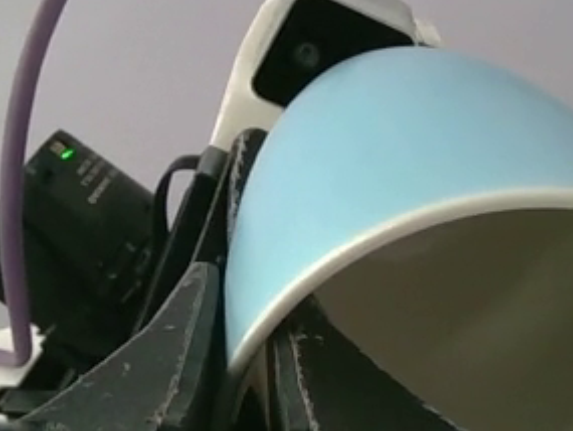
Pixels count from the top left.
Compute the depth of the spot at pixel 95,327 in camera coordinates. It's 0.306 meters away.
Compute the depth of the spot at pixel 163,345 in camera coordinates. It's 0.102 meters away.
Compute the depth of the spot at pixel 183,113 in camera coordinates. It's 0.750 meters away.
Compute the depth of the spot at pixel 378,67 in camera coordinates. It's 0.160 meters away.
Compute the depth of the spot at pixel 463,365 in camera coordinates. It's 0.171 meters away.
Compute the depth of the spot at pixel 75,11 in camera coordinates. It's 0.703 meters away.
